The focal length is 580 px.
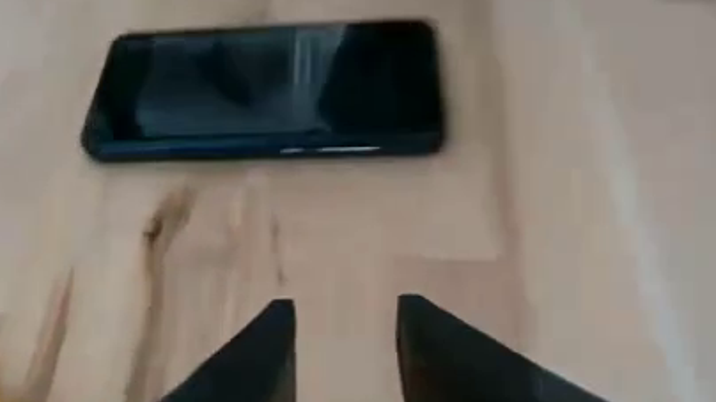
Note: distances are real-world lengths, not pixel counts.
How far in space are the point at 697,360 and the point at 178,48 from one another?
23.1 cm

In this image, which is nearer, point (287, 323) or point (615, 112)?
point (287, 323)

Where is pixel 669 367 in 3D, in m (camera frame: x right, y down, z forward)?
(0.092, 0.050, 0.179)

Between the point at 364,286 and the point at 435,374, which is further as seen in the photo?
the point at 364,286

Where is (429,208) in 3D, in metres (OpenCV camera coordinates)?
(0.026, 0.003, 0.217)

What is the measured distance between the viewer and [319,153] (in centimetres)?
22.7

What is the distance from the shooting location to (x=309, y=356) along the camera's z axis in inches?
7.26

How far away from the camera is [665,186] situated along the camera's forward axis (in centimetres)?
22.1

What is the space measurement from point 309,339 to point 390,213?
2.26 inches

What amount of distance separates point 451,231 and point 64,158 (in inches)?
6.45

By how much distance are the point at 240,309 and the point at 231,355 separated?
4.79 inches

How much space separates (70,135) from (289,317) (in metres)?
0.196

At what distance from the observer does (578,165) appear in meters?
0.228

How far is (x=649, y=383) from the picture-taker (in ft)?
0.577

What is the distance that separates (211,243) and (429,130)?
0.311ft

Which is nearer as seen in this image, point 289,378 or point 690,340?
point 289,378

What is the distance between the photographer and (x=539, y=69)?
259 millimetres

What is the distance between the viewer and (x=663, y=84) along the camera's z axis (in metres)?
0.252

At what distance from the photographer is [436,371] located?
8.4 centimetres

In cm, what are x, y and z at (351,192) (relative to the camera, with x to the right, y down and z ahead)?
(-0.3, -0.3, 22.2)

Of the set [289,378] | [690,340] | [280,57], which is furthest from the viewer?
[280,57]

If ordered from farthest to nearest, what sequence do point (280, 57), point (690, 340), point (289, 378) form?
point (280, 57) > point (690, 340) > point (289, 378)

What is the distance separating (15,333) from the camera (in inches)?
7.40
